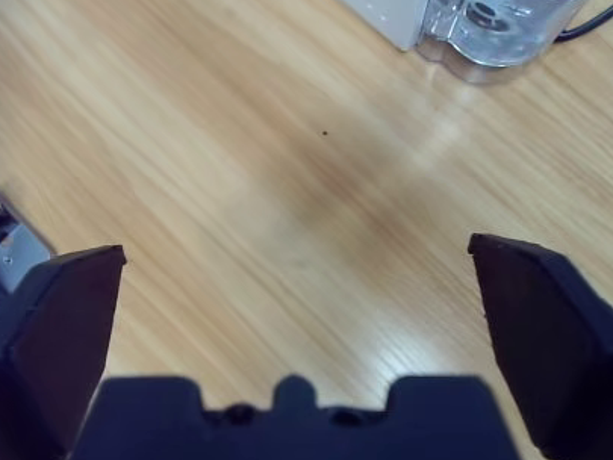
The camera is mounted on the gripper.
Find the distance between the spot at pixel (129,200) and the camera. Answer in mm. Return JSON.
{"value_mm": 322}

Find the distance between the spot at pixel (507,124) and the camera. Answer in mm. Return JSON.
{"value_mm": 306}

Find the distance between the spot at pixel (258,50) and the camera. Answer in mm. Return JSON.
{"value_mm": 329}

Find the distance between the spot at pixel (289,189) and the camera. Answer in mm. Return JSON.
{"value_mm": 312}

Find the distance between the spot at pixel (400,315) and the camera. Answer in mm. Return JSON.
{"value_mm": 293}

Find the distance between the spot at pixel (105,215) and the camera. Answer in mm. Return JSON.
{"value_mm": 322}

